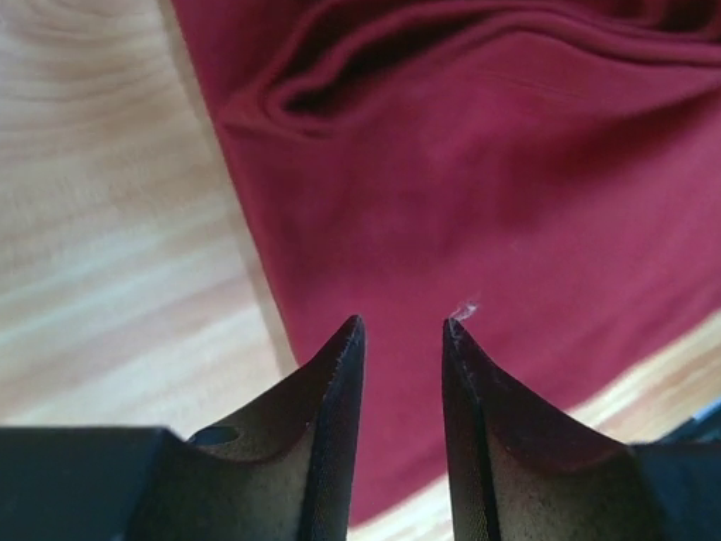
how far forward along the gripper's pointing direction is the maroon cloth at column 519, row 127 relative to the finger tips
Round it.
0.07 meters
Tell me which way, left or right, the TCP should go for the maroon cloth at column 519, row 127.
right
